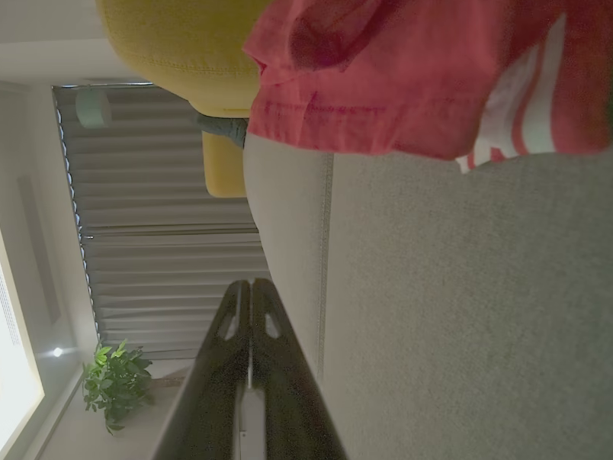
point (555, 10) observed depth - 130 millimetres.
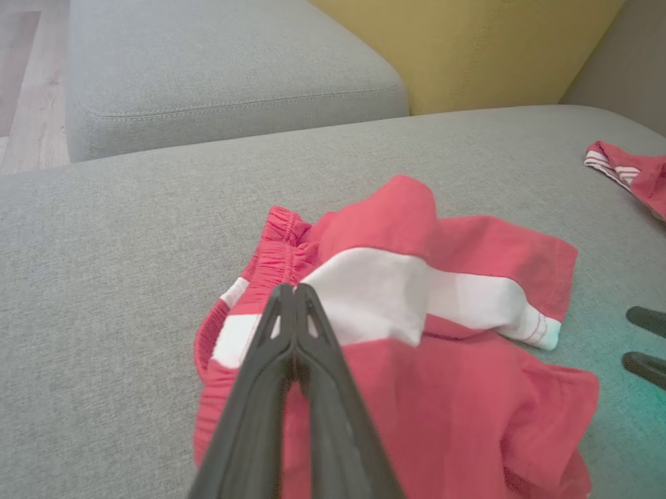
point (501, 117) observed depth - 487 millimetres.
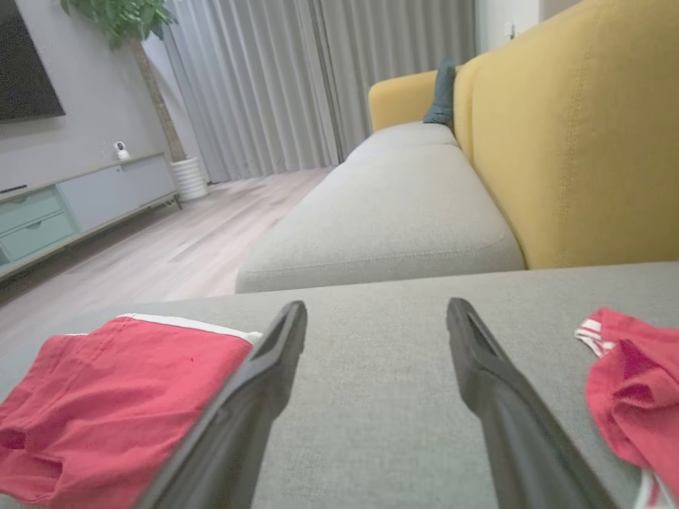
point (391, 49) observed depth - 3348 millimetres.
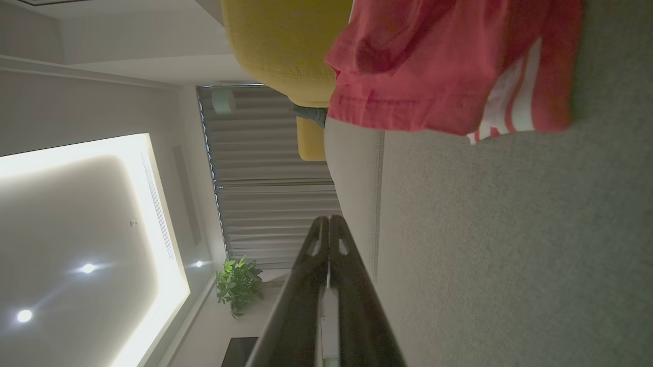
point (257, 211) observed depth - 4134 millimetres.
